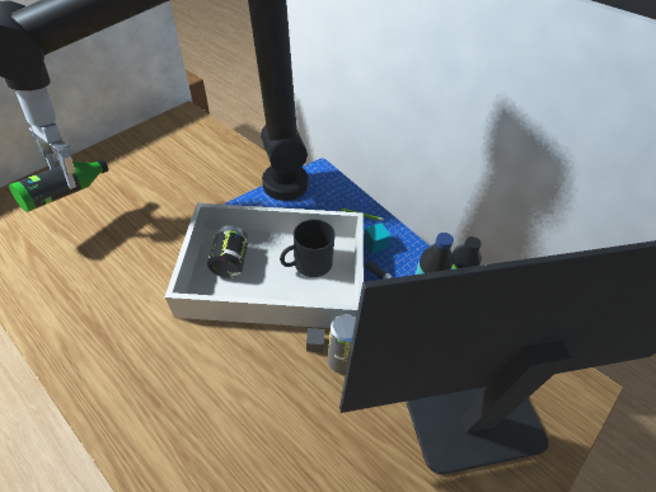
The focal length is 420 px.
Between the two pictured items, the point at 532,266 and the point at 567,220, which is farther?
the point at 567,220

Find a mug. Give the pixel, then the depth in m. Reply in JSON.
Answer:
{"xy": [312, 239], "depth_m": 0.967}

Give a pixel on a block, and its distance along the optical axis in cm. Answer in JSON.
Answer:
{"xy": [376, 238], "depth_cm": 96.2}

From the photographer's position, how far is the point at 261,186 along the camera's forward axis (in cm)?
112.6

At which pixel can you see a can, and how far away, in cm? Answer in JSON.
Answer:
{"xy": [341, 342], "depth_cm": 70.0}

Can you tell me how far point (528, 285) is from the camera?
0.417m

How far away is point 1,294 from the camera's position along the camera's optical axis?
87.3cm

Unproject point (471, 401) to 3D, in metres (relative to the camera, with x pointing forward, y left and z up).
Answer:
(0.762, -0.258, -0.281)

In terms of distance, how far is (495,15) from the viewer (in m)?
0.960

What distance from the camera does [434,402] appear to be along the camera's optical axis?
0.757 metres

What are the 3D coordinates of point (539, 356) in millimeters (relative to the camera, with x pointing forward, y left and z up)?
(529, -262, -138)

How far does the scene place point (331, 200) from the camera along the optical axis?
1.102 meters

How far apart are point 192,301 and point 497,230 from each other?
89.9 centimetres

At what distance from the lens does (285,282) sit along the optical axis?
3.024ft

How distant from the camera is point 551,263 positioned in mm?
394

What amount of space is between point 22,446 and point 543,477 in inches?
61.73

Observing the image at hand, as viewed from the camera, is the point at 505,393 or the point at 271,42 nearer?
the point at 505,393

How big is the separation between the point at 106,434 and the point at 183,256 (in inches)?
13.88

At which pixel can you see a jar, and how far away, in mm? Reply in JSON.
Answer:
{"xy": [228, 252], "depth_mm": 877}

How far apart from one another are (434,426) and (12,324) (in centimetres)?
84.0
